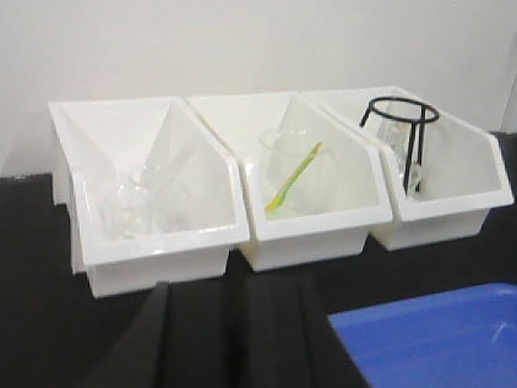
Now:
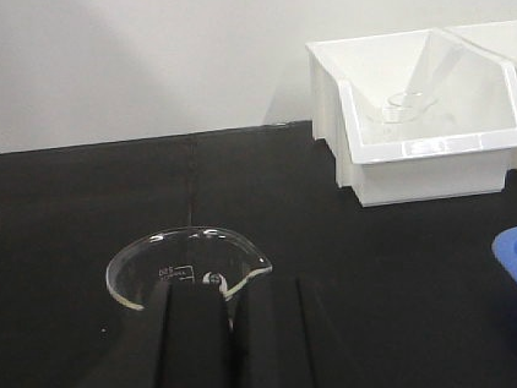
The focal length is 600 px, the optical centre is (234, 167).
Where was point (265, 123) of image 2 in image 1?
[2, 174]
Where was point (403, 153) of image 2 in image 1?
[131, 253]
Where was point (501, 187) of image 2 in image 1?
[223, 272]
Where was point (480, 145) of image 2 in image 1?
[204, 242]
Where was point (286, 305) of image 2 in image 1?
on the gripper
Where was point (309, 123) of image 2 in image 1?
[50, 178]
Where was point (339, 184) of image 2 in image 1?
[74, 269]
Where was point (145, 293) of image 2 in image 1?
out of view
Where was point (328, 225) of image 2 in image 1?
[57, 324]
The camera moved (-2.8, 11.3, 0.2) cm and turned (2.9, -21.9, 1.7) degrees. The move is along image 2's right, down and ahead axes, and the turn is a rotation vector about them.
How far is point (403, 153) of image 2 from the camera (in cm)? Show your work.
Same point in image 1: (131, 253)
Lens distortion: small
Corrected for the turn = (131, 253) rotated by (-2.9, 21.9, -1.7) degrees = (367, 285)
Disparity in y = 285 − 153 = 132 px
Pixels from centre = 285 − 167 = 118 px
Depth = (focal length × move down − pixels from centre × move ahead) ÷ disparity = (600 × 11.3 − 118 × 0.2) ÷ 132 = (6780 − 23.6) ÷ 132 = 6756.4 ÷ 132 = 51.2 cm
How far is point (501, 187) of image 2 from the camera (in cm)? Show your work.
Same point in image 1: (223, 272)
Lens distortion: small
Corrected for the turn = (223, 272) rotated by (-2.9, 21.9, -1.7) degrees = (468, 309)
Disparity in y = 309 − 187 = 122 px
Pixels from centre = 309 − 167 = 142 px
Depth = (focal length × move down − pixels from centre × move ahead) ÷ disparity = (600 × 11.3 − 142 × 0.2) ÷ 122 = (6780 − 28.4) ÷ 122 = 6751.6 ÷ 122 = 55.3 cm
